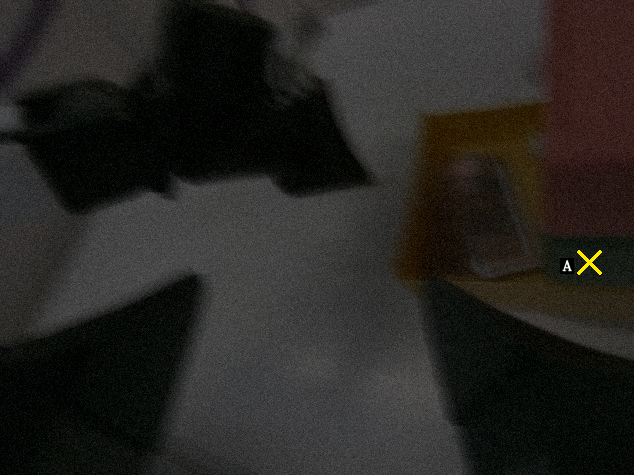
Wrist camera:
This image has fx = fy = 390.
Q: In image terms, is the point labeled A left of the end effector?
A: No.
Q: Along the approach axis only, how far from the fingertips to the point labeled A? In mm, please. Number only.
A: 54
